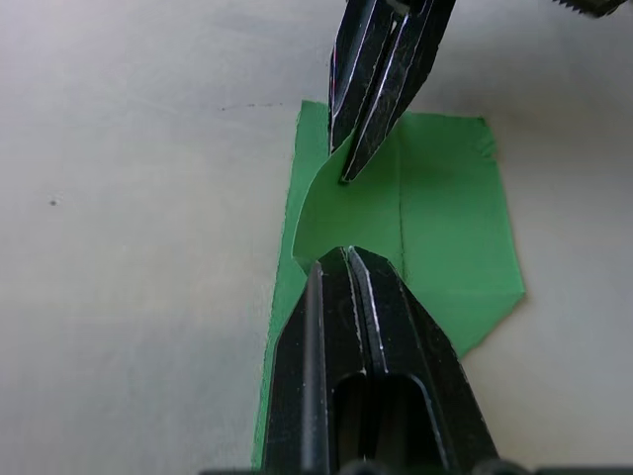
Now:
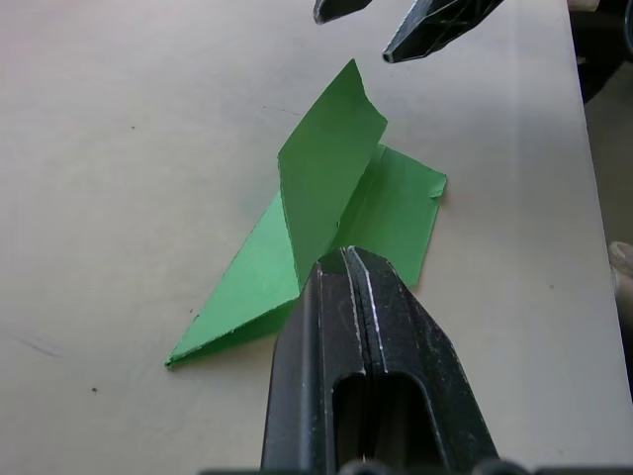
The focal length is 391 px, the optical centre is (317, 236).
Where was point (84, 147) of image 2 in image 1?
out of view
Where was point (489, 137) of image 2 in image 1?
[522, 51]
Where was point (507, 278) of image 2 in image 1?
out of view
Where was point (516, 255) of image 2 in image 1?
out of view
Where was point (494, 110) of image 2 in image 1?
[511, 14]
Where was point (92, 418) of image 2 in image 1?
out of view
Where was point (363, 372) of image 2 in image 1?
on the gripper
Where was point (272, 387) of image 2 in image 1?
on the gripper
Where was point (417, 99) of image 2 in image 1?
hidden
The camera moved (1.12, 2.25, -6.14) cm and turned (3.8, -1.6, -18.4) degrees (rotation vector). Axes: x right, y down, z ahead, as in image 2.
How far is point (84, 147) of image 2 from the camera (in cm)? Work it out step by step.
Same point in image 1: out of view, so can't triangulate
Depth by eye ~ 16.3 cm
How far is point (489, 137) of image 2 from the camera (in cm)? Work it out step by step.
Same point in image 1: (522, 51)
Lens distortion: small
With the camera's turn undone = (522, 51) rotated by (-3.8, 1.6, 18.4) degrees = (575, 153)
Shift in x = 575 - 489 = 86 px
Pixels from centre = 575 - 317 = 258 px
Depth = (focal length * move right - pixels from centre * move ahead) / shift = (391 * 1.12 - 258 * (-6.14)) / 86 = (437.92 - (-1584.12)) / 86 = 2022.04 / 86 = 23.5 cm
